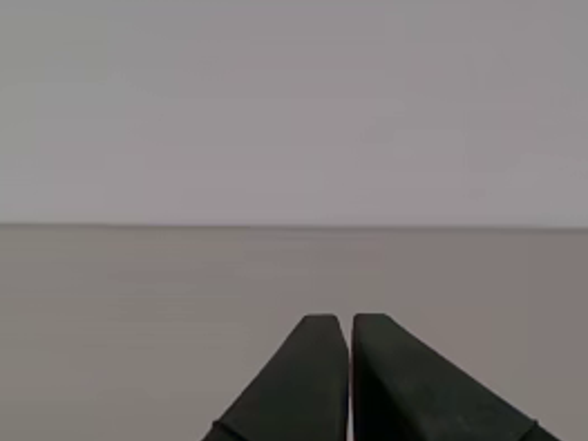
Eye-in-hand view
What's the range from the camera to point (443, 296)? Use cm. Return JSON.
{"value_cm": 58.3}
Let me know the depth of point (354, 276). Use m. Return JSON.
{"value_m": 0.595}
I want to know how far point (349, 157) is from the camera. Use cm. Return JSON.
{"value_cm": 58.1}
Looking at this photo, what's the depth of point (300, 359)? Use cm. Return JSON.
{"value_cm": 9.1}
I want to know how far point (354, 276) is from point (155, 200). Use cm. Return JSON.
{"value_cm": 14.4}
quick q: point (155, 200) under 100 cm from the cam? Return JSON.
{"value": true}
